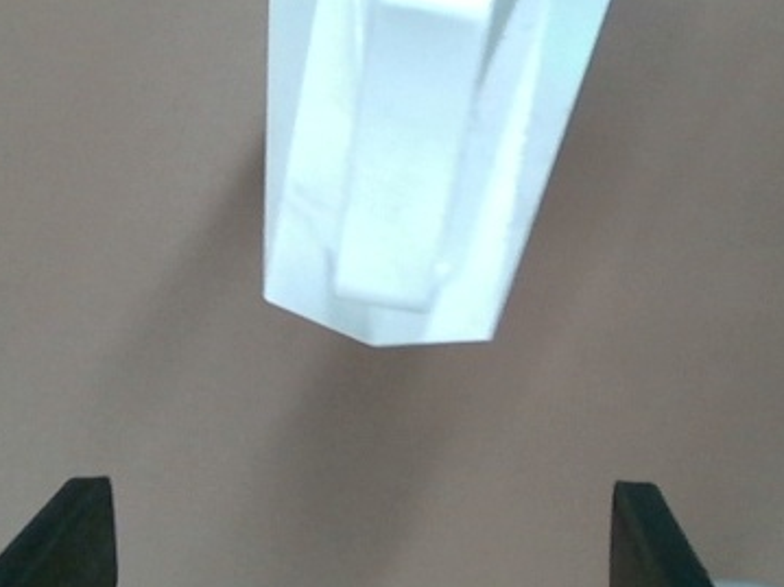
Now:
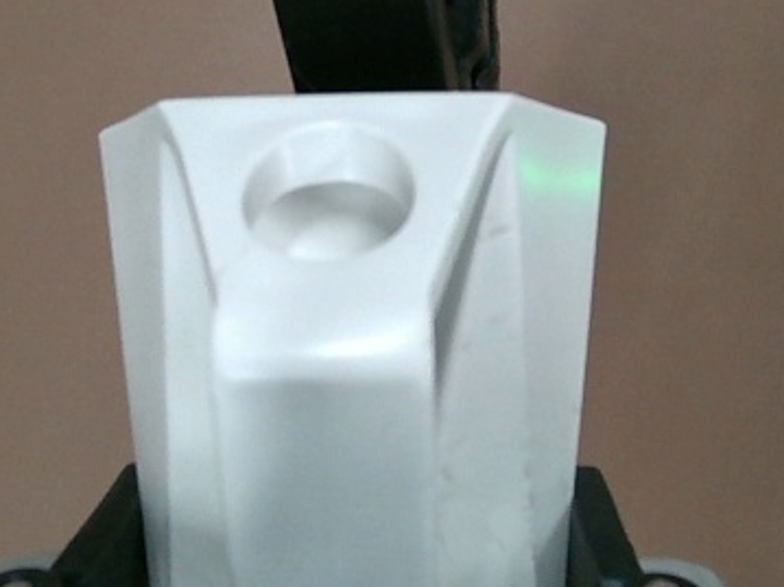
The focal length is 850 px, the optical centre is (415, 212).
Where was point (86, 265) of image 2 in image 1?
[140, 132]
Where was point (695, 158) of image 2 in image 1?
[734, 119]
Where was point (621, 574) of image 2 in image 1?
on the gripper
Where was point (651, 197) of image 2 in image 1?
[686, 150]
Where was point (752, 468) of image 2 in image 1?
[739, 416]
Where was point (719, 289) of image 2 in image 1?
[736, 246]
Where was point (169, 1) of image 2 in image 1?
out of view
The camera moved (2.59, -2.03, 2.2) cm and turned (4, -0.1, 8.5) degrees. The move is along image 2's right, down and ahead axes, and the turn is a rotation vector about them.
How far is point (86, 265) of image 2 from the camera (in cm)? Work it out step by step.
Same point in image 1: (140, 132)
Lens distortion: small
Without the rotation = (140, 132) rotated by (-4, 0.1, -8.5) degrees = (138, 233)
Disparity in x = 138 − 86 = 52 px
Pixels from centre = 138 − 415 = -277 px
Depth = (focal length × move right − pixels from centre × move ahead) ÷ disparity = (850 × 2.59 − (-277) × 2.2) ÷ 52 = (2201.5 − (-609.4)) ÷ 52 = 2810.9 ÷ 52 = 54.1 cm
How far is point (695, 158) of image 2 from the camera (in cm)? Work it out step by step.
Same point in image 1: (734, 119)
Lens distortion: small
Without the rotation = (734, 119) rotated by (-4, 0.1, -8.5) degrees = (721, 133)
Disparity in x = 721 − 695 = 26 px
Pixels from centre = 721 − 415 = 306 px
Depth = (focal length × move right − pixels from centre × move ahead) ÷ disparity = (850 × 2.59 − 306 × 2.2) ÷ 26 = (2201.5 − 673.2) ÷ 26 = 1528.3 ÷ 26 = 58.8 cm
